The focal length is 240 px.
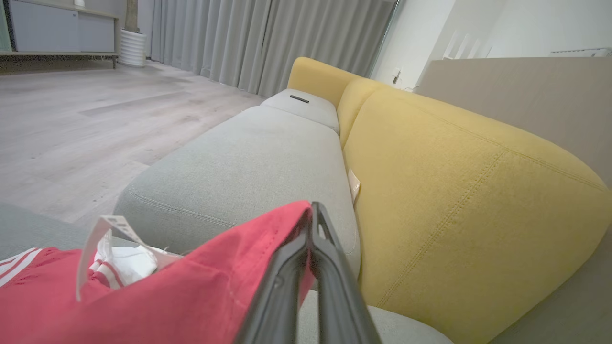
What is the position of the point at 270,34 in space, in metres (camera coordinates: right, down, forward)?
(-0.468, -2.058, 3.062)

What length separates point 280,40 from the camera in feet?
10.12

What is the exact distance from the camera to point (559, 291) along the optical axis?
16.17 inches

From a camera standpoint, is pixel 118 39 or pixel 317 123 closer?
pixel 317 123

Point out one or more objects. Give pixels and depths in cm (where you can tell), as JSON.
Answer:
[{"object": "label", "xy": [116, 221]}, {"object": "red cloth", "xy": [191, 296]}, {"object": "yellow backrest", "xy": [453, 191], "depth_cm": 38.1}, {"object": "pale wooden floor", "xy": [72, 119], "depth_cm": 127.5}]

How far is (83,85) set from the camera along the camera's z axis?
5.674 feet

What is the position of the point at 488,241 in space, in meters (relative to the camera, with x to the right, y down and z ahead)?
(0.291, 0.080, 0.370)

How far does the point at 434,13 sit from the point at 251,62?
2.43m

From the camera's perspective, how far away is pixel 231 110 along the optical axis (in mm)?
2375

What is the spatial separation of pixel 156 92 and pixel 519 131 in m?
2.56

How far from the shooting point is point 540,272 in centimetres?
38.7

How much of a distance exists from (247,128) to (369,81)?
109.1 cm

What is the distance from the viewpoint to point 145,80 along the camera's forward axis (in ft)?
7.63

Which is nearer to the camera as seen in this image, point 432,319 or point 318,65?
point 432,319

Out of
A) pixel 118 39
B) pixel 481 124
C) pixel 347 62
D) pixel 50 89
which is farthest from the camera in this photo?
pixel 347 62

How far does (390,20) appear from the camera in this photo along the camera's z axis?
2.88 meters

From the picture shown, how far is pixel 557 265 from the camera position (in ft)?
1.24

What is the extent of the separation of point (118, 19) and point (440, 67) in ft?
9.43
